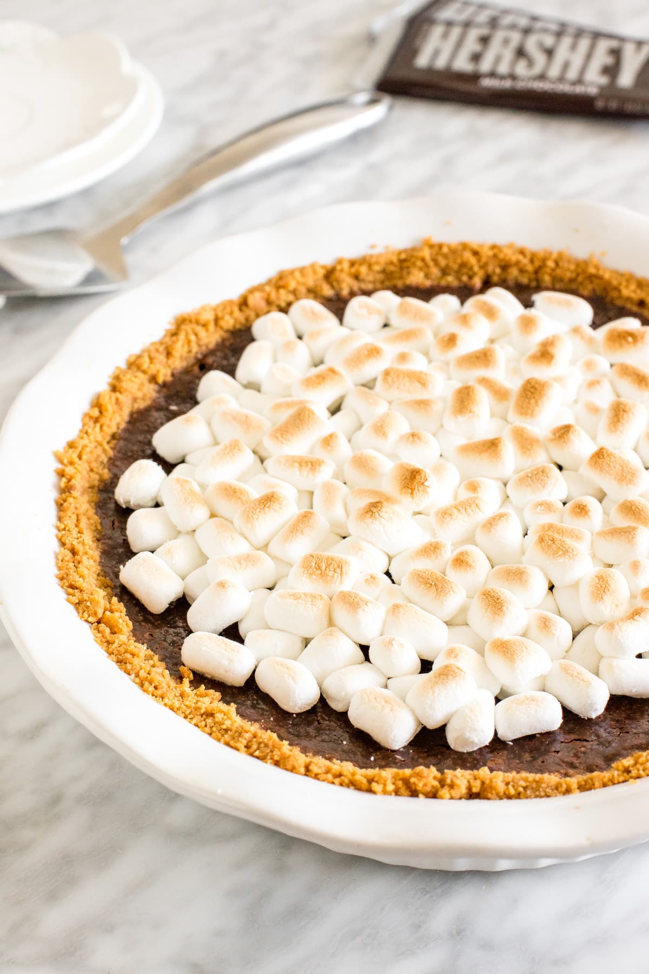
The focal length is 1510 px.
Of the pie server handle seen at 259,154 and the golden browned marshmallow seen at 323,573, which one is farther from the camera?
pie server handle
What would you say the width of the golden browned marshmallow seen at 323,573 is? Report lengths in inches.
0.5
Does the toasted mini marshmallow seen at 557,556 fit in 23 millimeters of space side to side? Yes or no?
Yes
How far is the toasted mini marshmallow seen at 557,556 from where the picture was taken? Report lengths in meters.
0.407
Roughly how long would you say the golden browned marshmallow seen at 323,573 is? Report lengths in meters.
0.019
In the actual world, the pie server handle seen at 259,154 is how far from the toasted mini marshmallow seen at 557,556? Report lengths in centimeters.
24.0
